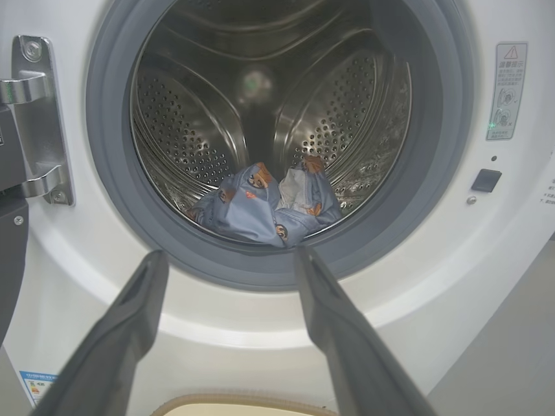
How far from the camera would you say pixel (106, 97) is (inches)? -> 8.7 inches.
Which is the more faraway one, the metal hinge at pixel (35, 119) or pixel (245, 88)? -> Pixel (245, 88).
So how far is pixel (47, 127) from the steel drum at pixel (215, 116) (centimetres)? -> 33.2 centimetres.
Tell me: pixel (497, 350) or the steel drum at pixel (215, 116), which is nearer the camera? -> The steel drum at pixel (215, 116).
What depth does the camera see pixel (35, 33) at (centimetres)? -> 19.0 centimetres.
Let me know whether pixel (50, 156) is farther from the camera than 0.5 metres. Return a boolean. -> False
